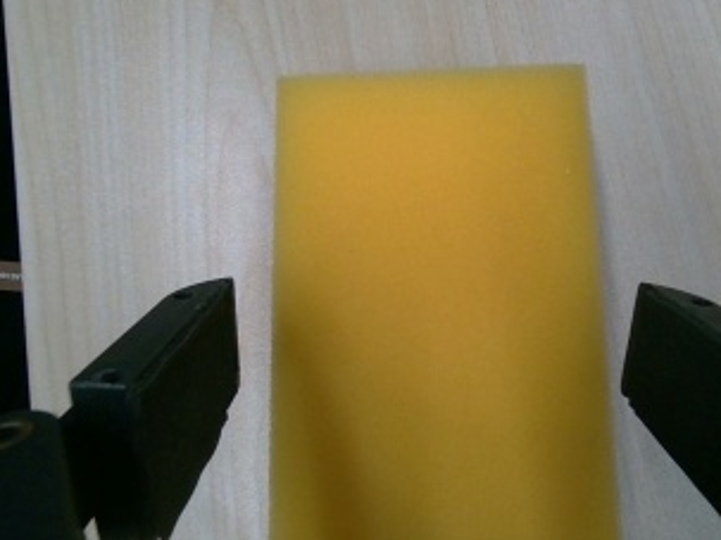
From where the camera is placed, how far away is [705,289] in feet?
0.437

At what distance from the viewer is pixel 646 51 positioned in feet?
0.472

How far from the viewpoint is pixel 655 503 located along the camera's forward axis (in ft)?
0.418

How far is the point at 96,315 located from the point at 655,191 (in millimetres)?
160

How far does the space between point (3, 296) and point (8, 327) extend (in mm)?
15

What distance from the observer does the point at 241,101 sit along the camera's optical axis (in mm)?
155

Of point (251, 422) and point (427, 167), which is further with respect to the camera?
point (251, 422)

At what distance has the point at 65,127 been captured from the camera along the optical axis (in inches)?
6.28

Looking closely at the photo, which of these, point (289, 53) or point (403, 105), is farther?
point (289, 53)

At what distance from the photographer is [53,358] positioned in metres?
0.150

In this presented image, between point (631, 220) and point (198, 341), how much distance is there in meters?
0.117

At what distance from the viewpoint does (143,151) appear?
6.14 inches

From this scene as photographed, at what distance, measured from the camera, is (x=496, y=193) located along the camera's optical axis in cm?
10.6

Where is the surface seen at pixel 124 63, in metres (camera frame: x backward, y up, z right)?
(-0.161, 0.064, -0.072)

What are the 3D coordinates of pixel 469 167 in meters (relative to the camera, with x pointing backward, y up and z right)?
(-0.108, 0.021, 0.023)

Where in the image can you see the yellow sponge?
(436, 315)

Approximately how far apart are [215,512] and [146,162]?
101 millimetres

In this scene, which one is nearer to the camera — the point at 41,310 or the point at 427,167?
the point at 427,167
